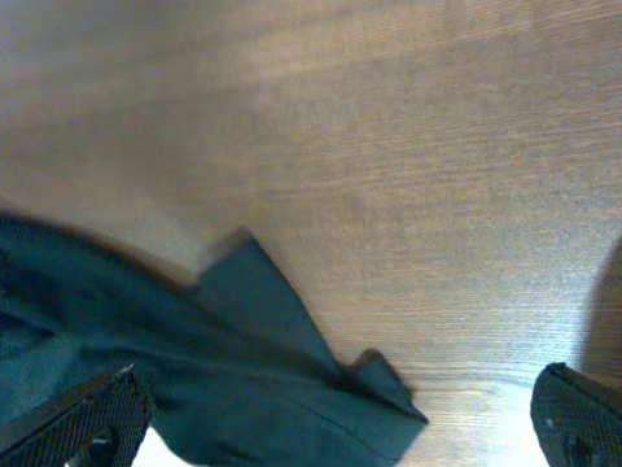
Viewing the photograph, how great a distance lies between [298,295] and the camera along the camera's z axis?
0.369 metres

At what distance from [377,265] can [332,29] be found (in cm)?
19.6

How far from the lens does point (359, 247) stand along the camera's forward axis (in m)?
0.348

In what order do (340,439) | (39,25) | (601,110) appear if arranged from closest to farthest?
(601,110) < (340,439) < (39,25)

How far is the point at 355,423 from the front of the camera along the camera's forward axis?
0.349 meters

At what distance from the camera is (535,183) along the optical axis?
302 millimetres

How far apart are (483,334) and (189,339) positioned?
0.826 feet

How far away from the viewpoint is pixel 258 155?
1.212ft

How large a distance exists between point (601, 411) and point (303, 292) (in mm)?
304

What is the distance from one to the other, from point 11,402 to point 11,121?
29.5 cm

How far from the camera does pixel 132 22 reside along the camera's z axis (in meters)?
0.396

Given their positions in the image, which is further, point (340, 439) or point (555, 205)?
point (340, 439)

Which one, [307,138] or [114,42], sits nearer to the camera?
[307,138]

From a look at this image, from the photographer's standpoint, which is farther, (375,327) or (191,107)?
(191,107)

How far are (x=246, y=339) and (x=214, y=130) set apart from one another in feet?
0.616

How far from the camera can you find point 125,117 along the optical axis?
1.339 feet

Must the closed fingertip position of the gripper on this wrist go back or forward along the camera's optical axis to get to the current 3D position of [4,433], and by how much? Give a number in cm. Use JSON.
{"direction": "back", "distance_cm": 3.1}

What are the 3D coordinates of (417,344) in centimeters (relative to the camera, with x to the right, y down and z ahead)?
(8.8, 9.1, 34.1)

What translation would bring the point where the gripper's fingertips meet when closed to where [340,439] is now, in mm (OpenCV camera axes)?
(19, 137, 254)

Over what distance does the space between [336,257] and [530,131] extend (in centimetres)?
17.9

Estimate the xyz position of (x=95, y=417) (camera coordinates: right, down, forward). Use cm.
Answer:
(-4.0, 3.4, 8.0)

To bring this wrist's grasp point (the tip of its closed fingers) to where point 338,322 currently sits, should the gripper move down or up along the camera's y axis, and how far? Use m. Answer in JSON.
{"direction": "down", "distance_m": 0.041}

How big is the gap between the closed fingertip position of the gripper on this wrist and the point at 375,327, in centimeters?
26.4

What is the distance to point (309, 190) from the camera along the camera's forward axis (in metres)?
0.358

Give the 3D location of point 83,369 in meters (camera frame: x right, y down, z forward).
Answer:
(-0.223, 0.133, 0.426)

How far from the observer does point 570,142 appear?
11.50 inches

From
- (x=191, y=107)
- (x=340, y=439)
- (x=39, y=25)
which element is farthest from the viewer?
(x=39, y=25)
